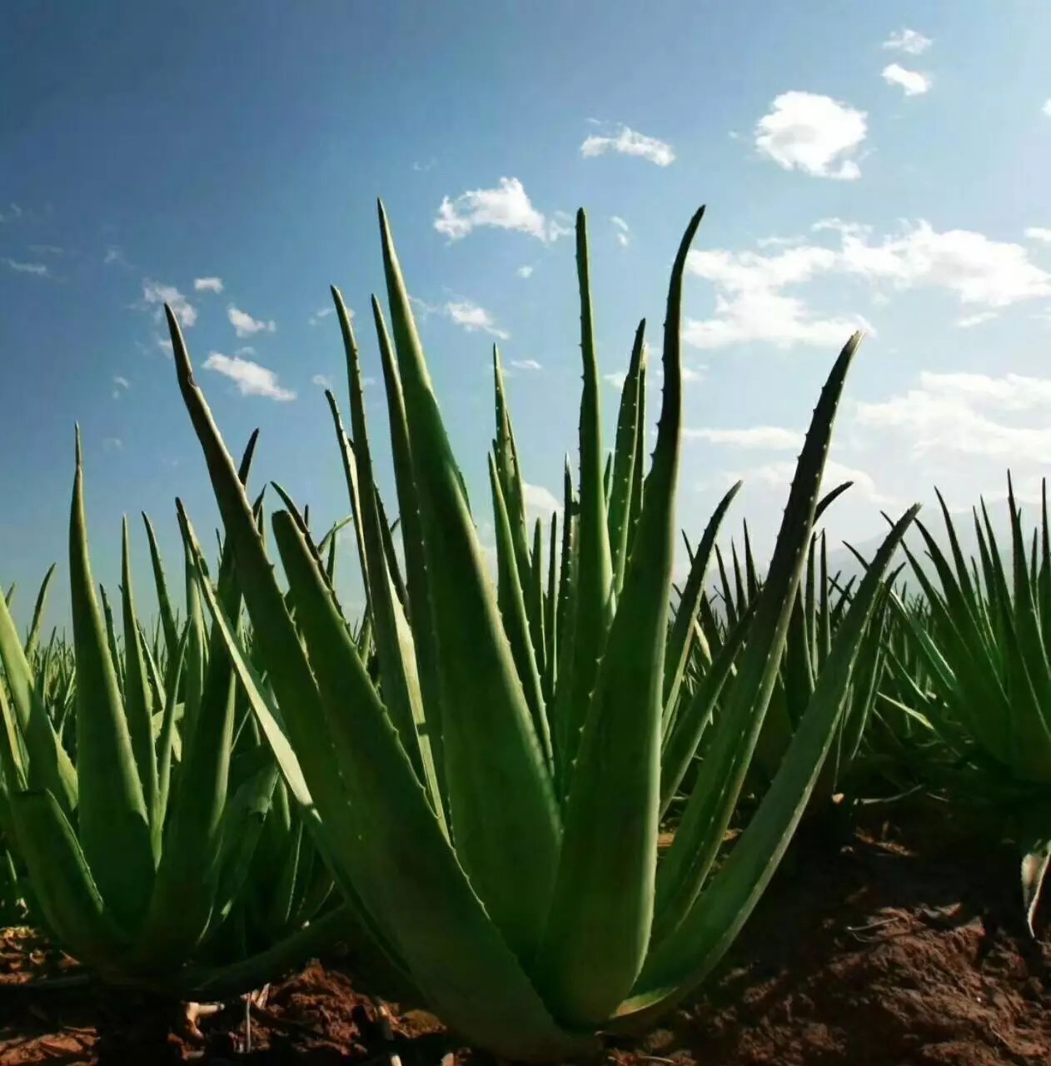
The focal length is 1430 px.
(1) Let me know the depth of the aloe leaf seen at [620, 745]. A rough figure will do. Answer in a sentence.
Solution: The z-distance from the camera to the aloe leaf seen at [620, 745] is 101 cm.
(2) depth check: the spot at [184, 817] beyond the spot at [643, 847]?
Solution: yes
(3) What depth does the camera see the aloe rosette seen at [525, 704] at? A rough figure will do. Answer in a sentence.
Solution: The aloe rosette seen at [525, 704] has a depth from the camera of 106 cm.
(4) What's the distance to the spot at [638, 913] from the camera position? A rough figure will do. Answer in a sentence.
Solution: The range from the camera to the spot at [638, 913] is 102 cm.
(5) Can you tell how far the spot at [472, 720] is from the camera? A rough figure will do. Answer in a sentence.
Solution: From the lens, the spot at [472, 720] is about 104 cm away.
